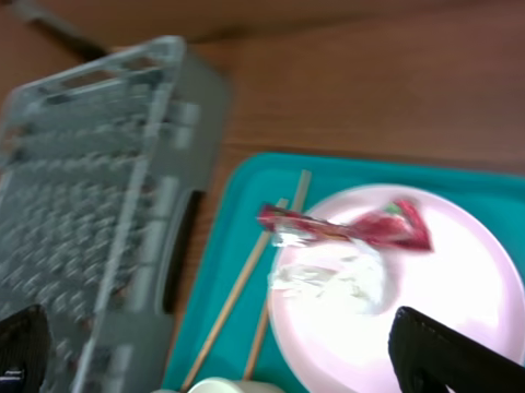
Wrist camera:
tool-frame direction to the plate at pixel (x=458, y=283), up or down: Down
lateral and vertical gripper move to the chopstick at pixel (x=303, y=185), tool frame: Right 8.5 centimeters; down 7.1 centimeters
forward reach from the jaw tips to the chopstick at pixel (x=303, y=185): 26.4 centimeters
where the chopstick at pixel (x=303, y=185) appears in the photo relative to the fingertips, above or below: Above
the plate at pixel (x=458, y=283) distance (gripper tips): 23.7 centimeters
